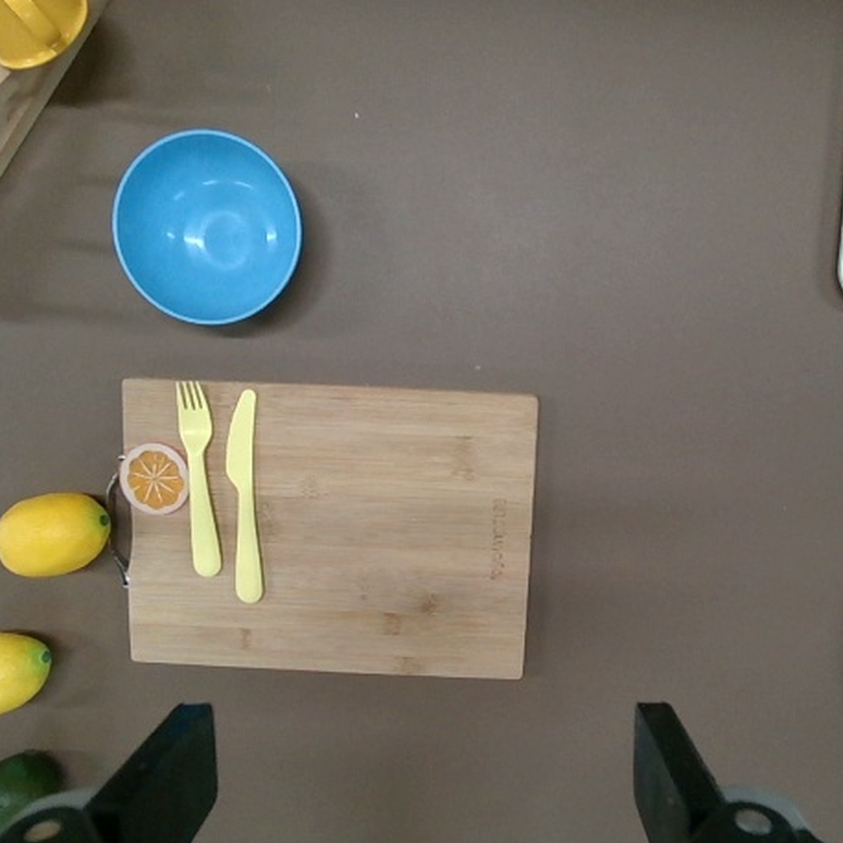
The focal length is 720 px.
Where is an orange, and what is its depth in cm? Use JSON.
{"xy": [153, 473], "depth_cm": 56.5}
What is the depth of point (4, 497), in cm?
58.5
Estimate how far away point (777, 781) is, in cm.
62.3
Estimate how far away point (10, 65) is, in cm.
48.4
